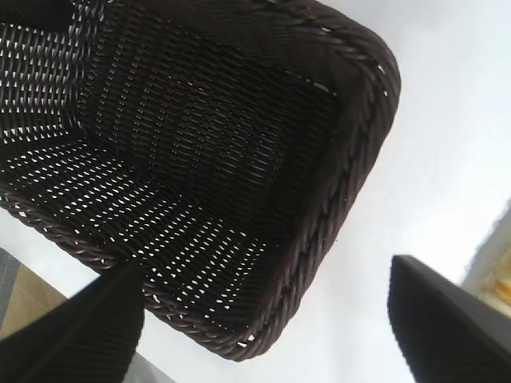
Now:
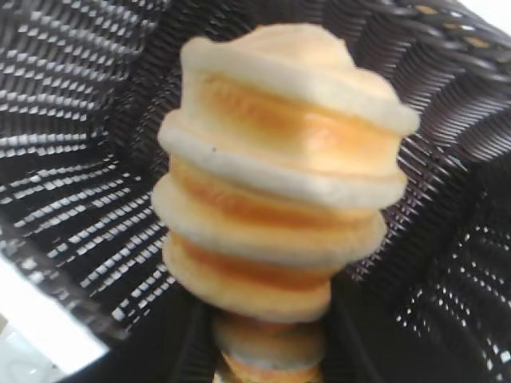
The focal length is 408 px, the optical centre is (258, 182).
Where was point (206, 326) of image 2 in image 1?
on the gripper
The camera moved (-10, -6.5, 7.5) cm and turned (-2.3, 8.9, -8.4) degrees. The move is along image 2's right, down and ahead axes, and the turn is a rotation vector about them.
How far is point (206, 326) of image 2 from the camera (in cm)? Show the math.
Match in image 1: it moves with the camera, so can't triangulate
Depth ≈ 9.1 cm
